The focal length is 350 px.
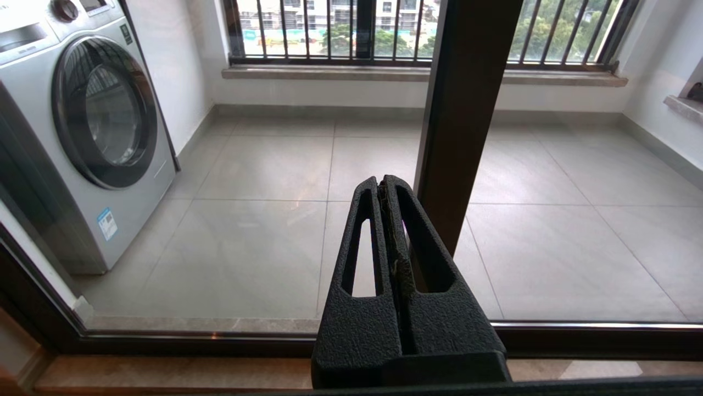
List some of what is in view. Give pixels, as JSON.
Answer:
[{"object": "floor track", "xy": [165, 336]}]

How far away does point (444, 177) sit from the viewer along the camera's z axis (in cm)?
54.5

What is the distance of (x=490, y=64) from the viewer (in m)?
0.430

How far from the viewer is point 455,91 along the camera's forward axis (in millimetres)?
454

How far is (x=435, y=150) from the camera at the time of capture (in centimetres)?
51.3

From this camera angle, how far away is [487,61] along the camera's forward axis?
16.85 inches

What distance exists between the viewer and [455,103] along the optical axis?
1.521ft
